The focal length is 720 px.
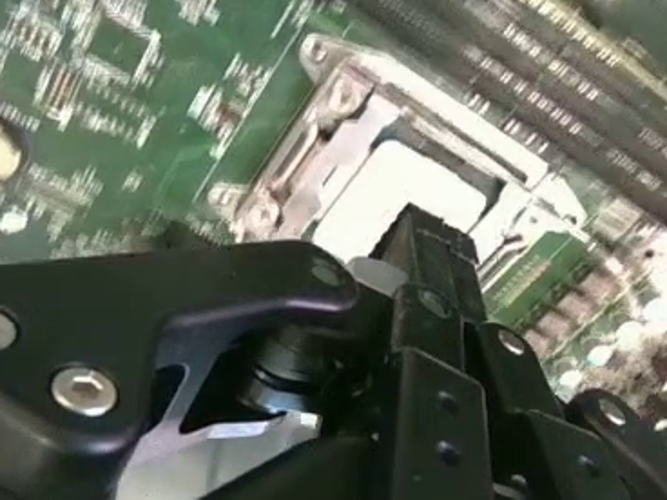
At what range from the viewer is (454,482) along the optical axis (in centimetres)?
7.9

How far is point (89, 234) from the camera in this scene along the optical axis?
0.244m

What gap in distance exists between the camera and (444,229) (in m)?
0.161

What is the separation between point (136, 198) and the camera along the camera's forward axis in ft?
0.771

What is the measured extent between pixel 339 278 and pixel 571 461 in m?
0.046

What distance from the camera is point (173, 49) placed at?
20.6 centimetres

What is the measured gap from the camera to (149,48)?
206 millimetres

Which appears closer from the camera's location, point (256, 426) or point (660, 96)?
point (256, 426)

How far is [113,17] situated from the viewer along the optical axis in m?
0.202

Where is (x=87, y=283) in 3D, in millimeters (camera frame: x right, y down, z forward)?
(-30, 4, 89)

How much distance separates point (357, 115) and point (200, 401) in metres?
0.120

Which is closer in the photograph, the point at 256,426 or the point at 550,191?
the point at 256,426

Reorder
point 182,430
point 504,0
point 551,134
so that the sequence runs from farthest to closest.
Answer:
point 551,134 > point 504,0 > point 182,430

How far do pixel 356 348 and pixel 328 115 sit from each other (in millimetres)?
107

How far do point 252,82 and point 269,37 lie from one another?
0.047 feet

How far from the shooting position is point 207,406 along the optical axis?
109 mm

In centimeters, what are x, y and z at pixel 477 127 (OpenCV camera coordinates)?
(4.2, -3.6, 21.1)

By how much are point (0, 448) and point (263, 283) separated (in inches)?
1.76

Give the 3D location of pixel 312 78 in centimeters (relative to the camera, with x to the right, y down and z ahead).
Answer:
(-0.6, -4.9, 20.8)

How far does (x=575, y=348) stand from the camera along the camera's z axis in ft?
0.854

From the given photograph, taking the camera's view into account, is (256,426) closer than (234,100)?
Yes

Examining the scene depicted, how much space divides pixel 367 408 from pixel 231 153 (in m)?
0.137

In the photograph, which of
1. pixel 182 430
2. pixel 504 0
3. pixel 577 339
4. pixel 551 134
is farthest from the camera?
pixel 577 339
